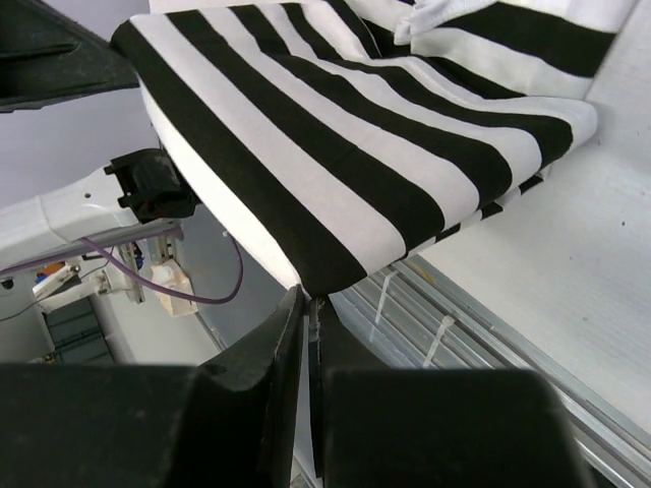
the point at (34, 379) camera depth: 3 cm
the point at (258, 237) camera depth: 15 cm
the point at (421, 153) camera depth: 17 cm
the point at (377, 428) camera depth: 3 cm
